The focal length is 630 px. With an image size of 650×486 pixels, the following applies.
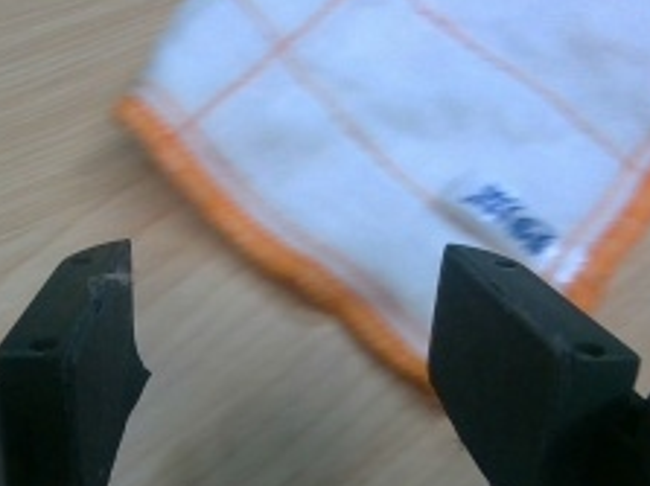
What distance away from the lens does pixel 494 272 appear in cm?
9.4

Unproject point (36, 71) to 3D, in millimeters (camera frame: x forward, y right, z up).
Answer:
(179, -85, 51)

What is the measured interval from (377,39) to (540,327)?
0.11 meters

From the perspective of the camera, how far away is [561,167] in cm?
17.3

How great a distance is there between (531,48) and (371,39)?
0.04m

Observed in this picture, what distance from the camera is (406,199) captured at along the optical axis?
0.524 ft

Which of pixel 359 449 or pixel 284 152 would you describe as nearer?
pixel 359 449

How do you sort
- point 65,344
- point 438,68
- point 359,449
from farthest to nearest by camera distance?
point 438,68 > point 359,449 > point 65,344

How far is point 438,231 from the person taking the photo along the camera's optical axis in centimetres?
15.6

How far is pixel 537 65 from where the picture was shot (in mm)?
182

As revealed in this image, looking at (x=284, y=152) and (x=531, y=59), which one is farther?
(x=531, y=59)

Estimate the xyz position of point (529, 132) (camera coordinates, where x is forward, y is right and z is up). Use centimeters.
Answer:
(17.5, 5.2, 2.8)

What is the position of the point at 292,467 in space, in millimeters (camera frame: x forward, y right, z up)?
(124, -6, -44)

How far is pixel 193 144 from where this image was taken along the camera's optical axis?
144 mm

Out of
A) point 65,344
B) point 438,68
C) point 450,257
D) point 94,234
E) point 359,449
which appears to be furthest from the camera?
point 438,68

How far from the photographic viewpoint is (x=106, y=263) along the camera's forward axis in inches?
3.47

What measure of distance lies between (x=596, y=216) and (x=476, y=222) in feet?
0.11

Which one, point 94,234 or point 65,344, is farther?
point 94,234

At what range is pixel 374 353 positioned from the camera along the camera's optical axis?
0.14m

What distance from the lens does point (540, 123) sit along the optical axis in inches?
6.92

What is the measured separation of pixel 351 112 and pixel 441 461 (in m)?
0.09

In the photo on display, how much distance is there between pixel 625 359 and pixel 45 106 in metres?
0.16

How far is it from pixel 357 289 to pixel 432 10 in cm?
8.4
